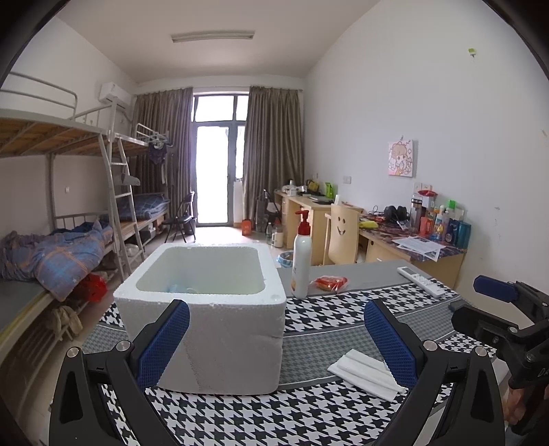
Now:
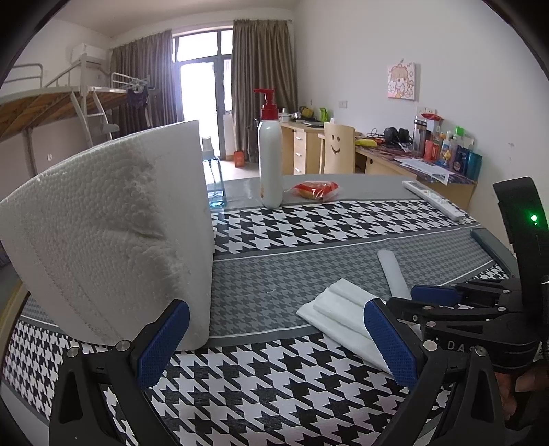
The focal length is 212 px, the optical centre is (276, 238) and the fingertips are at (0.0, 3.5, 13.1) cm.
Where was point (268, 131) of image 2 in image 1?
[304, 245]
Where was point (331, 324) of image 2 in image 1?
[348, 374]
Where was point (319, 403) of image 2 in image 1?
[344, 415]
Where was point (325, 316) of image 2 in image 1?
[344, 370]
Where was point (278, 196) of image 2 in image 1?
[305, 290]
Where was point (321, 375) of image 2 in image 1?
[344, 400]
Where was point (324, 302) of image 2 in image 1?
[343, 363]
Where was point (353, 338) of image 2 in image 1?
[361, 381]
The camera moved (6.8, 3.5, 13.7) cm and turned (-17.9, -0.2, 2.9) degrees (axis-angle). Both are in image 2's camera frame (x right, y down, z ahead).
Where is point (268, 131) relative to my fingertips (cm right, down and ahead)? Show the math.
Match in image 1: (304, 245)
Lens distortion: too large to triangulate
Depth ≈ 29.2 cm
Right of the camera ≈ -1.1 cm
Down from the camera ≈ -16.2 cm
From the fingertips = (right, down, depth) − fingertips = (-1.1, -16.2, 29.2) − (0.0, 3.5, 13.1) = (-1.1, -19.7, 16.1) cm
Would closing now pinch that exact spot? no
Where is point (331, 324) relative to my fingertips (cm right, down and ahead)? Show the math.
Match in image 1: (348, 374)
Lens distortion: too large to triangulate
Depth ≈ 16.7 cm
Right of the camera ≈ 4.7 cm
Down from the camera ≈ 7.3 cm
From the fingertips = (right, down, depth) − fingertips = (4.7, 7.3, 16.7) − (0.0, 3.5, 13.1) = (4.7, 3.8, 3.6) cm
Would closing now pinch that exact spot? no
